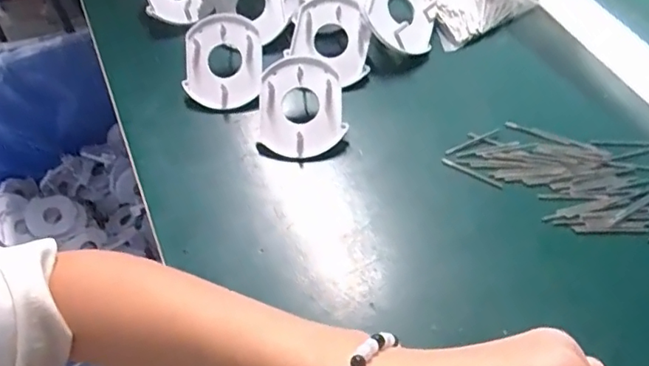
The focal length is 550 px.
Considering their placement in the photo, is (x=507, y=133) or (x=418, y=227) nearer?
(x=418, y=227)

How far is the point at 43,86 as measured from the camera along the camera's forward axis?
720 mm

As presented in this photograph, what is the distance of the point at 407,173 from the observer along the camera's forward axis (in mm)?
373

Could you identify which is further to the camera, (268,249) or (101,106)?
(101,106)

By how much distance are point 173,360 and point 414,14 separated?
0.323 metres

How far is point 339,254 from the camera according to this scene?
0.336m

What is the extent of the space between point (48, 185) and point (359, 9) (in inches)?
23.24

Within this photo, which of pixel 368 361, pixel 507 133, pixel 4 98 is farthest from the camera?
pixel 4 98

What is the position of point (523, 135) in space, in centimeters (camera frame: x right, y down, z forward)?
(13.6, -3.2, 39.1)

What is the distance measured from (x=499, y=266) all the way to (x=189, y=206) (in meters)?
0.200

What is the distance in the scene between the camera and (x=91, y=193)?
32.22 inches

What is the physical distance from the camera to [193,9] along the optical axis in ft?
1.555

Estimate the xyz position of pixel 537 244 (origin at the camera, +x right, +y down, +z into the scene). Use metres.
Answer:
(0.127, 0.037, 0.339)

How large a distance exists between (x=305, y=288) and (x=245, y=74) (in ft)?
0.568

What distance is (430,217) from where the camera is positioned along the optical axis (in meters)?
0.350

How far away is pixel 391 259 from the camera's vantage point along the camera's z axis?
0.335 meters

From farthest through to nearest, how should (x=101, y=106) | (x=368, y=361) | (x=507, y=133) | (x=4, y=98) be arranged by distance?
(x=101, y=106), (x=4, y=98), (x=507, y=133), (x=368, y=361)

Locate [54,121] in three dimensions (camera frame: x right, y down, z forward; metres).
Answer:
(-0.380, -0.087, 0.744)

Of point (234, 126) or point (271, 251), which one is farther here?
point (234, 126)

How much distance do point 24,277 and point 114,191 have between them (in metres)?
0.588

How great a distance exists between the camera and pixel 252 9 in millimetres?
460

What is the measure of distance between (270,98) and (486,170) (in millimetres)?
154

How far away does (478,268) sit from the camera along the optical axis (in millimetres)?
330
